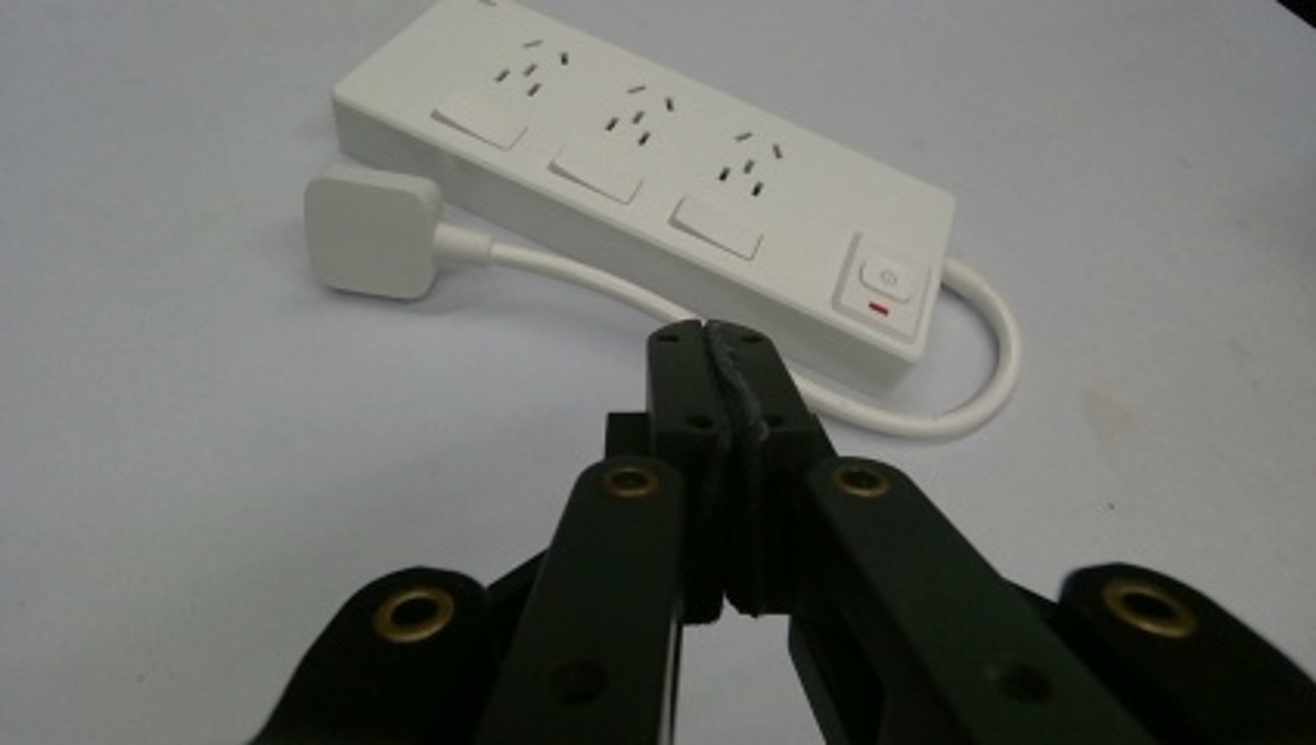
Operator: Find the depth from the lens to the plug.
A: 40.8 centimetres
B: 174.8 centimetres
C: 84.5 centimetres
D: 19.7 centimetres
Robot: D
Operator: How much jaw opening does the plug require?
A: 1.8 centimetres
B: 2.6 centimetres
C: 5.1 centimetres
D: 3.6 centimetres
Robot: C
